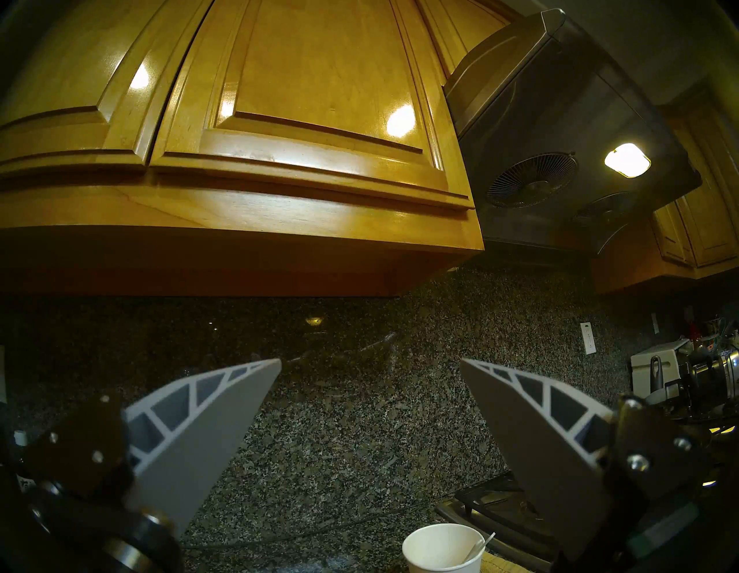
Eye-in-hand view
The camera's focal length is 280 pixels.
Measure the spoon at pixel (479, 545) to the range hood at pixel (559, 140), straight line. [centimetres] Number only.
64.9
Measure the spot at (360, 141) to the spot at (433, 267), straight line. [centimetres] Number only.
24.1
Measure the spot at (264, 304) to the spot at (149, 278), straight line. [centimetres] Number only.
20.7
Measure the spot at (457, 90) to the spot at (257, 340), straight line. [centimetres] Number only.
58.2
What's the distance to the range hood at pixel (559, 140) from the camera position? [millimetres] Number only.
476
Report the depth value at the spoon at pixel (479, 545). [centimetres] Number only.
24.4
